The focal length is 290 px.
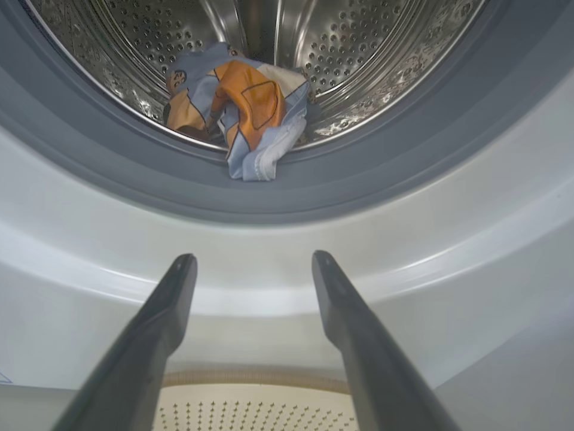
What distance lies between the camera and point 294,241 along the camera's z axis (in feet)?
0.681

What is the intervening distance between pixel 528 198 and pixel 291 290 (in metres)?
0.172

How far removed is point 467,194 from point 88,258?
0.843 ft

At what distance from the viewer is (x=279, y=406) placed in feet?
1.027

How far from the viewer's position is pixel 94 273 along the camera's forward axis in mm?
198

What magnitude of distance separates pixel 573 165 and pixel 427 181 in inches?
3.48

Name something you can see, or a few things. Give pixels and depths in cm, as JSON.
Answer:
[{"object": "clothes", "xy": [245, 108], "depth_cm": 21.0}, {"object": "steel drum", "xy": [370, 54], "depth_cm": 45.6}, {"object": "grey gasket", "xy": [88, 144], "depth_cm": 14.9}]

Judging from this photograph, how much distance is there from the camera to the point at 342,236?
0.208 metres

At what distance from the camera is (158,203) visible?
175 millimetres

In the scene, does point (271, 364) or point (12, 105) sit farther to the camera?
point (271, 364)

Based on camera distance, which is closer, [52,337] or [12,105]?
[12,105]

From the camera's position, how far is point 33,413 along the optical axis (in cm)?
31.4

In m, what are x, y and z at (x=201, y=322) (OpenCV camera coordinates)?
(-0.069, 0.085, 0.232)

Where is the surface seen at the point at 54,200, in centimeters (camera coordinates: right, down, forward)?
(-14.0, -0.9, 16.3)

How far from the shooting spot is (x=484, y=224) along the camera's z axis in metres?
0.208

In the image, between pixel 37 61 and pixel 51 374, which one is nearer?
pixel 37 61

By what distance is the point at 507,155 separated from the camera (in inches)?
7.00

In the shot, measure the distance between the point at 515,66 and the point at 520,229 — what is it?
0.106 meters
